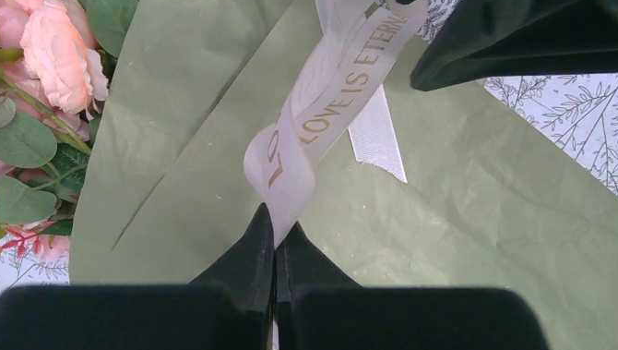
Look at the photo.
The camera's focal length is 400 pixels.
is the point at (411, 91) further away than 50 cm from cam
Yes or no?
no
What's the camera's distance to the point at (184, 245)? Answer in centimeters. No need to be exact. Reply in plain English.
Looks like 23 cm.
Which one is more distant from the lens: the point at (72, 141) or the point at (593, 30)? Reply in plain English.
The point at (72, 141) is further.
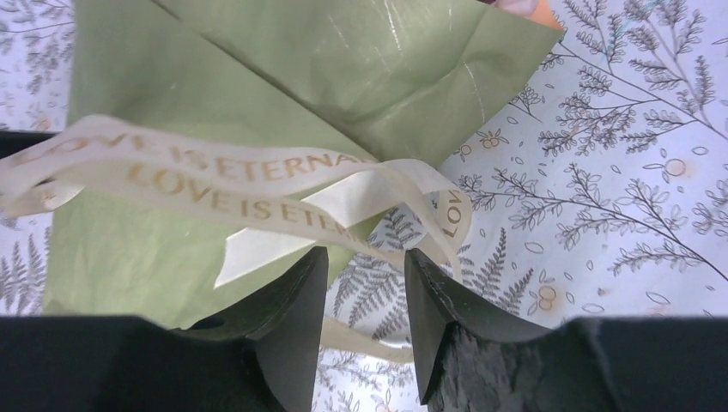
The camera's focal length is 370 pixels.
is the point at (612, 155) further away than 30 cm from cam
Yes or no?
no
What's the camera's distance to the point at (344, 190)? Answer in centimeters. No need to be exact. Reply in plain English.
Looks like 18 cm.
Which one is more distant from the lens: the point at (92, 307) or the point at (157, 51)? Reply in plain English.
The point at (92, 307) is further.
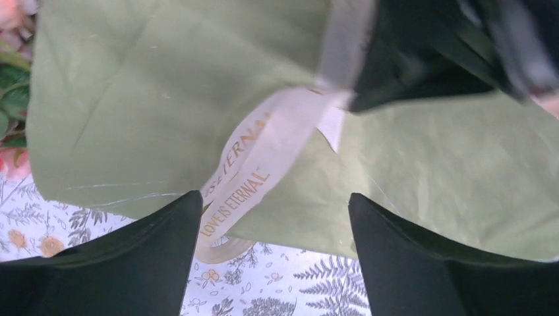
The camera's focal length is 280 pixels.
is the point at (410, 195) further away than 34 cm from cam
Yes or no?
no
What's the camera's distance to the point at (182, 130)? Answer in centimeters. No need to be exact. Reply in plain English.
Looks like 19 cm.
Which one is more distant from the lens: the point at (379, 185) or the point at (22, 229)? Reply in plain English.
The point at (22, 229) is further.
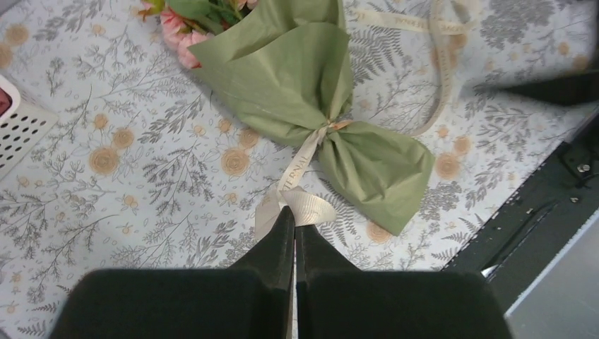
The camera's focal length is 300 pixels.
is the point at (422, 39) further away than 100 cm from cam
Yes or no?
no
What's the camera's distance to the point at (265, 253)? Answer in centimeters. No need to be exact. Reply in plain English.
Looks like 9 cm.
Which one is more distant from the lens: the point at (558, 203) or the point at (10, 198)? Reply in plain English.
The point at (558, 203) is further.
